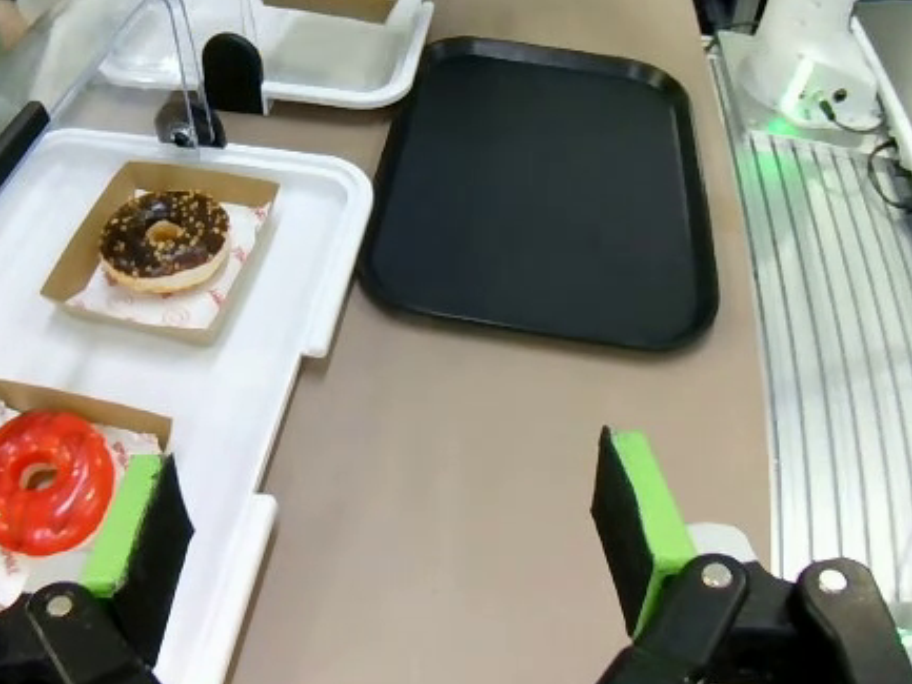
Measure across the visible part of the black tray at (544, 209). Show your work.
Real size ≈ 26.6 cm
Edges: (382, 164), (706, 217)
Size in pixels = √((706 - 382)² + (217 - 164)²) = 328 px
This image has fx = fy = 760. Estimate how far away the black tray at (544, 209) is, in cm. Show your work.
Depth = focal length × real size / size in pixels = 760 × 26.6 / 328 = 61.6 cm
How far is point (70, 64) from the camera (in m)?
0.403
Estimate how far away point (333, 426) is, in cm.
45.9
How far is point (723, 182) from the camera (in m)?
0.589
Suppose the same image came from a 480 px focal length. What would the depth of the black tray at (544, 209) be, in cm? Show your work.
Depth = focal length × real size / size in pixels = 480 × 26.6 / 328 = 38.9 cm
